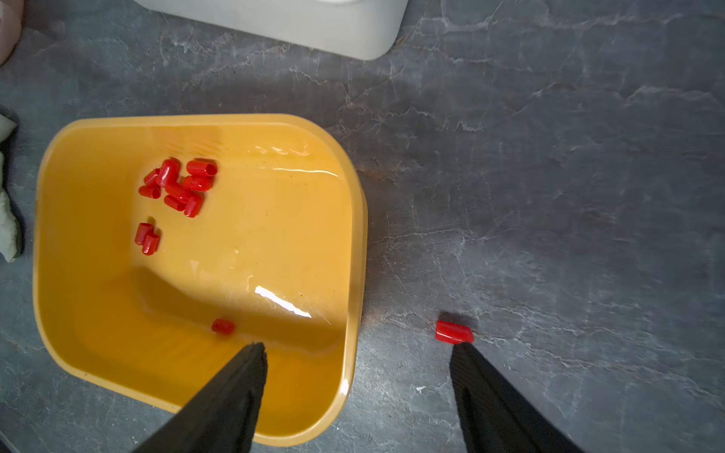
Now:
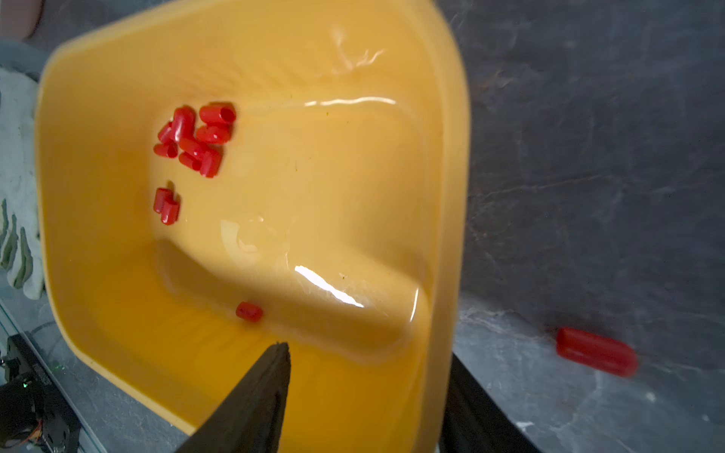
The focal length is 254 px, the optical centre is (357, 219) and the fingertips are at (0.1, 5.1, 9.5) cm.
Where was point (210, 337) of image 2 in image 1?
[189, 349]
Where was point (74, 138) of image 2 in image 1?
[71, 185]
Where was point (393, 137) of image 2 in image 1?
[338, 198]
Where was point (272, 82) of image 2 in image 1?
[249, 152]
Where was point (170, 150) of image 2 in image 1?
[154, 192]
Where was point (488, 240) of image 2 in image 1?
[396, 266]
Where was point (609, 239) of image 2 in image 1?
[460, 266]
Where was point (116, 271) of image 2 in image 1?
[96, 297]
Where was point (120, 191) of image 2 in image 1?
[104, 227]
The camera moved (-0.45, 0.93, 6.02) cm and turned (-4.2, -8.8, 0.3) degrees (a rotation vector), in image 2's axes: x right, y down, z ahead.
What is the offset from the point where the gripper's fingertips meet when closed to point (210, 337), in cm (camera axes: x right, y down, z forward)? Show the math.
In image 1: (189, 349)
Lens distortion: small
Without the rotation = (189, 349) rotated by (4.2, 8.8, -0.3) degrees = (245, 318)
Disparity in x = 245 - 210 = 35 px
Pixels from centre = 245 - 357 = -112 px
Depth = (focal length * move right - pixels from centre * move ahead) / disparity = (254 * (-0.45) - (-112) * 6.02) / 35 = (-114.3 - (-674.24)) / 35 = 559.94 / 35 = 16.0 cm
Right of the camera ≈ -9.2 cm
Down from the camera ≈ 6.9 cm
Offset = (right, down, depth) - fingertips = (-9.2, 6.9, 16.0) - (0.1, 5.1, 9.5) = (-9.3, 1.8, 6.5) cm
Between the fingers? no
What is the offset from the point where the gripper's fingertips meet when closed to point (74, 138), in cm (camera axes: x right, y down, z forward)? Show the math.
In image 1: (71, 185)
Lens distortion: small
Without the rotation = (71, 185) rotated by (4.2, 8.8, -0.3) degrees = (144, 173)
Disparity in x = 144 - 74 = 70 px
Pixels from centre = 144 - 357 = -213 px
Depth = (focal length * move right - pixels from centre * move ahead) / disparity = (254 * (-0.45) - (-213) * 6.02) / 70 = (-114.3 - (-1282.26)) / 70 = 1167.96 / 70 = 16.7 cm
Right of the camera ≈ -18.7 cm
Down from the camera ≈ -5.0 cm
Offset = (right, down, depth) - fingertips = (-18.7, -5.0, 16.7) - (0.1, 5.1, 9.5) = (-18.8, -10.1, 7.2) cm
Between the fingers? no
